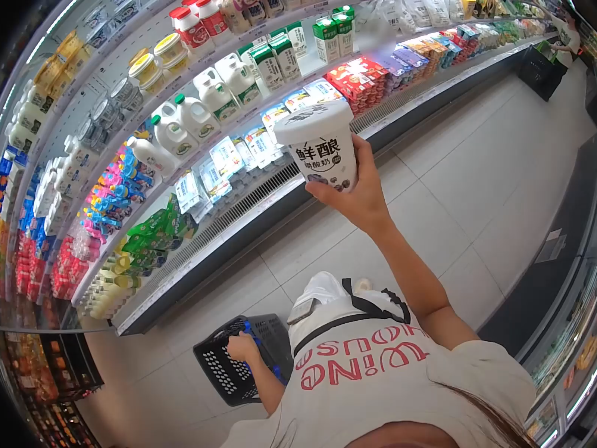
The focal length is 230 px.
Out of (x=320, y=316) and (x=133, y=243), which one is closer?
(x=320, y=316)

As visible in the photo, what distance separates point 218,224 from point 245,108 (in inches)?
23.95

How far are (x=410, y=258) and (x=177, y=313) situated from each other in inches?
68.90

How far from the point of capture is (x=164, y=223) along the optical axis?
1032mm

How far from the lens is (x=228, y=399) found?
899 mm

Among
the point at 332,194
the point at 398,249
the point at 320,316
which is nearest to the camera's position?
the point at 332,194

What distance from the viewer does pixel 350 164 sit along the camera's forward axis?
0.272 metres

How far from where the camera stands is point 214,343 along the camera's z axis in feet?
3.641

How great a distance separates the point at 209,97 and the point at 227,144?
13.52 inches

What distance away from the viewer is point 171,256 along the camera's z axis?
1.189m

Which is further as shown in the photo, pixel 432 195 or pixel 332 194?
pixel 432 195

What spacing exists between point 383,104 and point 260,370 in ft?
4.441

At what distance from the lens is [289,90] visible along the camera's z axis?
90.7cm

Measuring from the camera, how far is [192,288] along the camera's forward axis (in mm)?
1377

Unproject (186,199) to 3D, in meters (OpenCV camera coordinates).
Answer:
(-0.546, -0.118, 1.022)

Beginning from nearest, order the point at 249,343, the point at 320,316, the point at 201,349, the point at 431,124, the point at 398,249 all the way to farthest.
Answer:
the point at 398,249
the point at 320,316
the point at 249,343
the point at 201,349
the point at 431,124

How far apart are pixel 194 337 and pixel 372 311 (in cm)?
167.9

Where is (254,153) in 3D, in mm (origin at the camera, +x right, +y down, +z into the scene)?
(-219, -347, 1081)

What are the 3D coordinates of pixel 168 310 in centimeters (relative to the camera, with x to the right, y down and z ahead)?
(-102.7, 66.5, 148.4)

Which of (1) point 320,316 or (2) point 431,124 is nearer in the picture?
(1) point 320,316

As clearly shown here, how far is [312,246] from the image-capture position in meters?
1.455

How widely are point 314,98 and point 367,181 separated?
91.5 centimetres

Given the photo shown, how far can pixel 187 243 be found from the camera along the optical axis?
1186 millimetres
